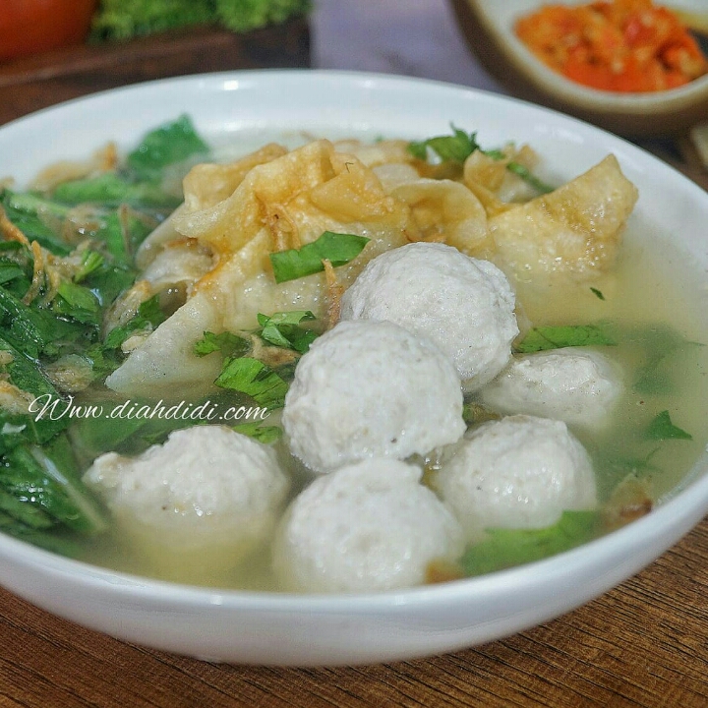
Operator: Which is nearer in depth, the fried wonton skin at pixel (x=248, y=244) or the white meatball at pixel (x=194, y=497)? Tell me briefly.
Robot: The white meatball is closest.
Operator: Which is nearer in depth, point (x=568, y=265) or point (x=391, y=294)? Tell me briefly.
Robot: Point (x=391, y=294) is closest.
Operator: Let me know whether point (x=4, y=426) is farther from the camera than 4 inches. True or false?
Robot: True
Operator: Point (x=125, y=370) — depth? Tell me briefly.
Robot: Depth: 10.2 inches.
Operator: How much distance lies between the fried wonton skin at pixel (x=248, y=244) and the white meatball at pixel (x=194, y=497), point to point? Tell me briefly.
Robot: Just about 2.9 inches.
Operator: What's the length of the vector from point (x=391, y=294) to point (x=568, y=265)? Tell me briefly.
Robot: About 2.5 inches.
